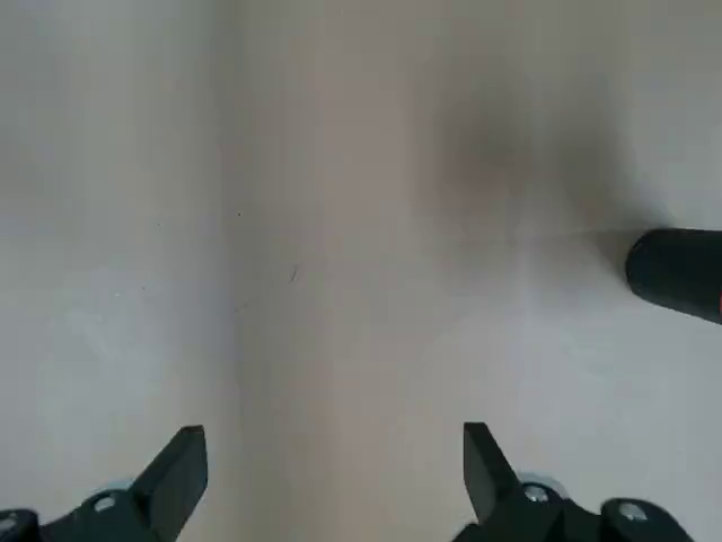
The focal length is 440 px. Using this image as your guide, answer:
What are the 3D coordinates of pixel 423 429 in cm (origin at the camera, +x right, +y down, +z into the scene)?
(8.0, 20.4, 56.8)

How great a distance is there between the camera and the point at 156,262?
54.4 centimetres

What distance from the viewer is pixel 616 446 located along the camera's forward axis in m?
0.567

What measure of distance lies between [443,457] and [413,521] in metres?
0.100

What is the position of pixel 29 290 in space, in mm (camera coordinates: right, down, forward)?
(-423, 23, 551)

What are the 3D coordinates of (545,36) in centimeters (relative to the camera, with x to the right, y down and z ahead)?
(21.1, -27.3, 50.1)

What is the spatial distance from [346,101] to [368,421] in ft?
1.315

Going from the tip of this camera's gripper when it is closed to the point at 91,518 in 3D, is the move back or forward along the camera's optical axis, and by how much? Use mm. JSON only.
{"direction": "back", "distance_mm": 64}

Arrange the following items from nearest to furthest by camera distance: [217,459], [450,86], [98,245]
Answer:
[450,86], [98,245], [217,459]

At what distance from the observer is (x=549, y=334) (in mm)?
549

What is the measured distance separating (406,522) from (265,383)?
26.9 centimetres

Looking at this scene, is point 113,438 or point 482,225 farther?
point 113,438

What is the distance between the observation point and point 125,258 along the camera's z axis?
0.544 metres

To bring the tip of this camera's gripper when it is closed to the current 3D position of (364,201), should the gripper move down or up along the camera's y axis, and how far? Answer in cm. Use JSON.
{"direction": "up", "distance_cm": 14.1}

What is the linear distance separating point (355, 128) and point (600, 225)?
31.9cm

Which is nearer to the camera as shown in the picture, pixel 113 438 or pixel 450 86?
pixel 450 86

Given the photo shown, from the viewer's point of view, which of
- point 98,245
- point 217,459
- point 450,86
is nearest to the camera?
point 450,86

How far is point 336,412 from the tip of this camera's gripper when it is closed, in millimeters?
432

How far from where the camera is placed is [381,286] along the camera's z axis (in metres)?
0.544

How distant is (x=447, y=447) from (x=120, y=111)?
58.6cm

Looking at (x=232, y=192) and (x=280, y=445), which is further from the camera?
(x=280, y=445)

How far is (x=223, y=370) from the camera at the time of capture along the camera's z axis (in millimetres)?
562

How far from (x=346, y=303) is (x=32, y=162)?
42.2 centimetres

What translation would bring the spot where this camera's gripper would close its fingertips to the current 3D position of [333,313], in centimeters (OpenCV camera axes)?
(-2.8, -0.4, 39.4)

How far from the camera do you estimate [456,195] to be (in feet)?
1.729

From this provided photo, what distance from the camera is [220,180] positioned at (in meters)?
0.529

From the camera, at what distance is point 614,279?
21.19 inches
